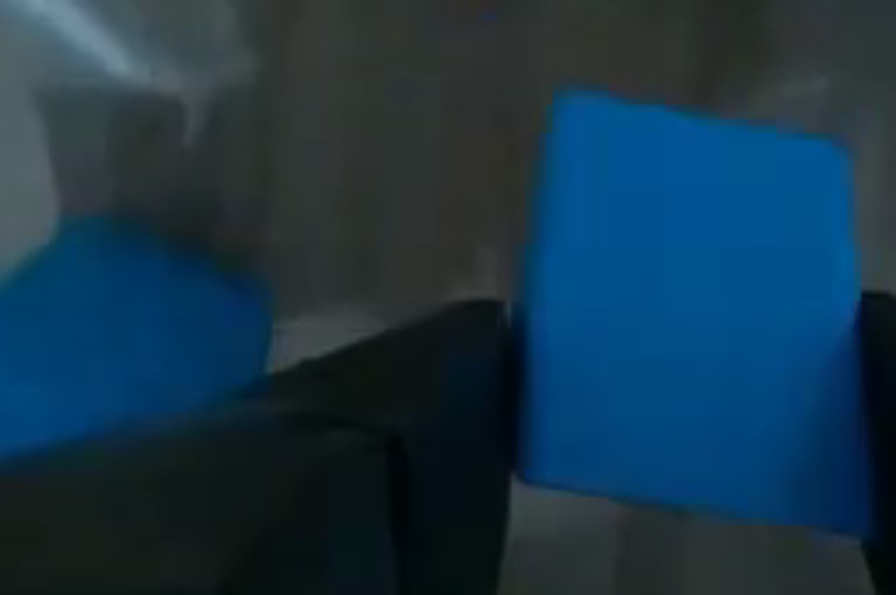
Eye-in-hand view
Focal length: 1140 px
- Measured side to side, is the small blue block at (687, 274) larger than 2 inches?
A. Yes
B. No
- B
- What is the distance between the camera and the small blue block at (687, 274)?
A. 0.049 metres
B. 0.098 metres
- B
